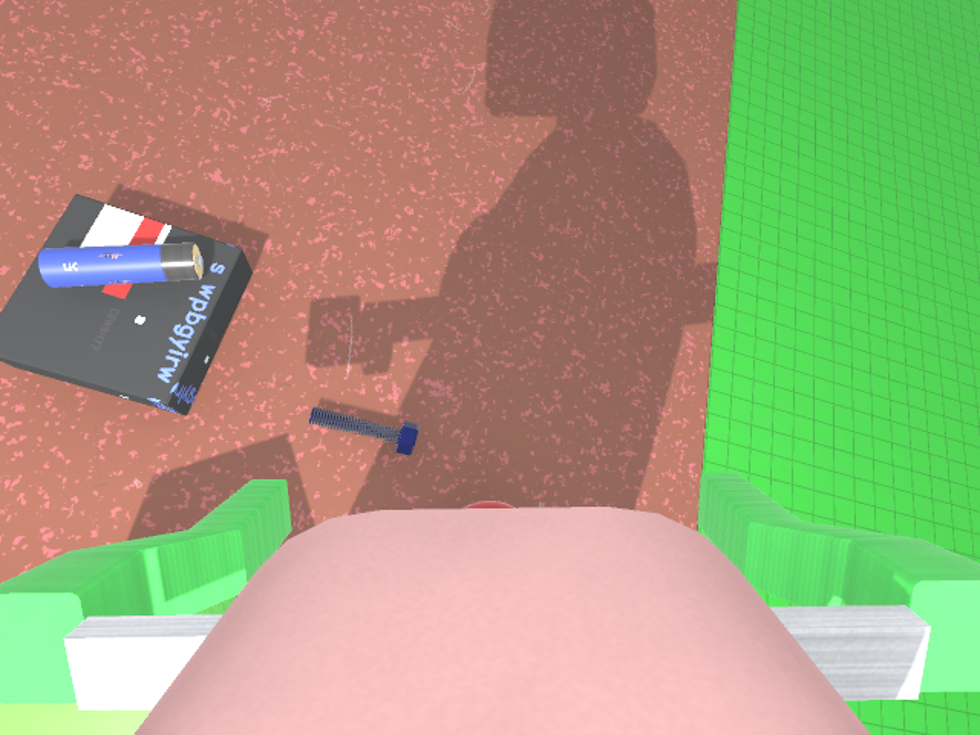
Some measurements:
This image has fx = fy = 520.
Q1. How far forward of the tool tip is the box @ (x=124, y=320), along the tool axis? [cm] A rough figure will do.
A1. About 7 centimeters.

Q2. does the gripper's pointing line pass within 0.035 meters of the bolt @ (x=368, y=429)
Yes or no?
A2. No.

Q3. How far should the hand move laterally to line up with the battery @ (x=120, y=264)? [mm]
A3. Left by 138 millimeters.

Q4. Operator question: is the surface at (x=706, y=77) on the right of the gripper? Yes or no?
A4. Yes.

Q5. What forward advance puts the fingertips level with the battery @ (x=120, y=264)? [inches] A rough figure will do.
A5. About 3 inches.

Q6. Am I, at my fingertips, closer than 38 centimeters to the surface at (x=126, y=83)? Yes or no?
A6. Yes.

